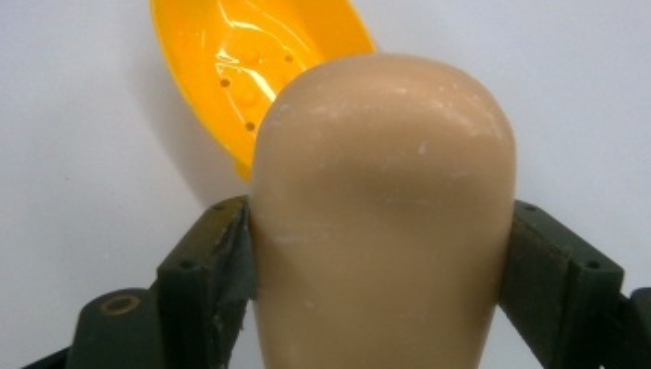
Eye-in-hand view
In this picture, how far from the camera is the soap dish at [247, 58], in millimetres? 173 mm
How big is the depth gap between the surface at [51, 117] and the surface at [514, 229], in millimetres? 105 mm
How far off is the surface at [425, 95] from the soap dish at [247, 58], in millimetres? 117 mm
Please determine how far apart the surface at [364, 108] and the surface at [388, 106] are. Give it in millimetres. 4 mm
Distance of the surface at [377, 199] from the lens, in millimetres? 77 mm
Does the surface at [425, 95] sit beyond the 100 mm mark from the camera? no
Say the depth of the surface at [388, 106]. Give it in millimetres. 74 mm
